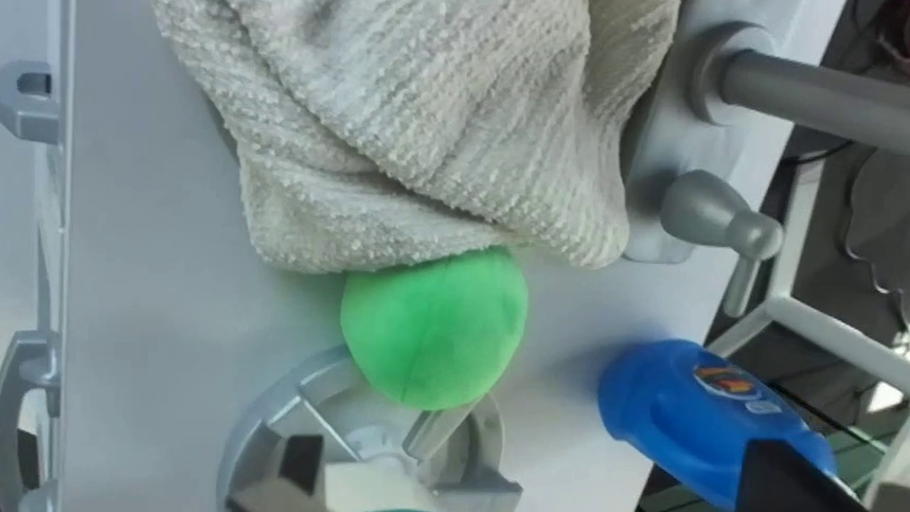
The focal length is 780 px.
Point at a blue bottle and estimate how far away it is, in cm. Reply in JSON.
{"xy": [689, 409], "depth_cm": 33.0}
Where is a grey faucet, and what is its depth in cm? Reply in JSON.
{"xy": [884, 107], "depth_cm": 24.2}
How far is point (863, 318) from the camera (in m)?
2.549
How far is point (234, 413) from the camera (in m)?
0.303
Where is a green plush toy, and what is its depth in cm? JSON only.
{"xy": [436, 329], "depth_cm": 25.6}
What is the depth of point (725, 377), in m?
0.343
